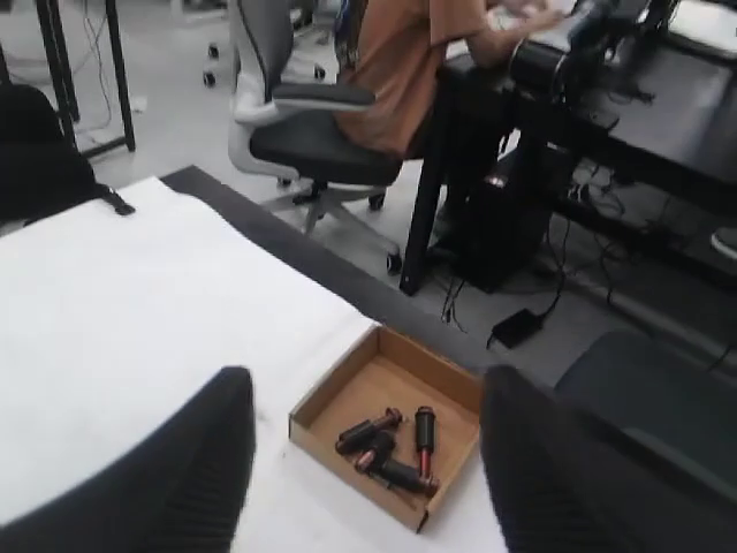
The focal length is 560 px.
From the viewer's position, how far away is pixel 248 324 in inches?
26.15

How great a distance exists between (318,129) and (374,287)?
1.06m

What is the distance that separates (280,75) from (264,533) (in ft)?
4.40

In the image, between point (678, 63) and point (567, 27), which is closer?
point (567, 27)

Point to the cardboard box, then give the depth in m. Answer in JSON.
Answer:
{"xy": [340, 460], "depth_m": 0.512}

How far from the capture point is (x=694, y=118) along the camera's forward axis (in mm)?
1346

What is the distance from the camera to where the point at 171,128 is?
2.41 m

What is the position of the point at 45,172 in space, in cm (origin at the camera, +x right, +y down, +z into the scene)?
(-64.5, -15.8, 114.0)

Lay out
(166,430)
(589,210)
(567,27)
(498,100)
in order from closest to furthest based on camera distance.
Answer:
(166,430) < (567,27) < (498,100) < (589,210)

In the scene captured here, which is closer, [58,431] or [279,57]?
[58,431]

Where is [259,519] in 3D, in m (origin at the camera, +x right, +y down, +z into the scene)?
(-0.094, 0.231, 0.493)

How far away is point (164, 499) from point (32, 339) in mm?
635

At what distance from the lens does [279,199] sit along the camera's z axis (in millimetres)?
1944

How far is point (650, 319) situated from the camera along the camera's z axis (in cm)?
186.2

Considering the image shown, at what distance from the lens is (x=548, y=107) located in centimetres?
126.3

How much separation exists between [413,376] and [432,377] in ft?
0.07

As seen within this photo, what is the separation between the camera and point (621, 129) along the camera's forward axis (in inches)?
48.83

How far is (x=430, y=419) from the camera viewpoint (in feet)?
1.88
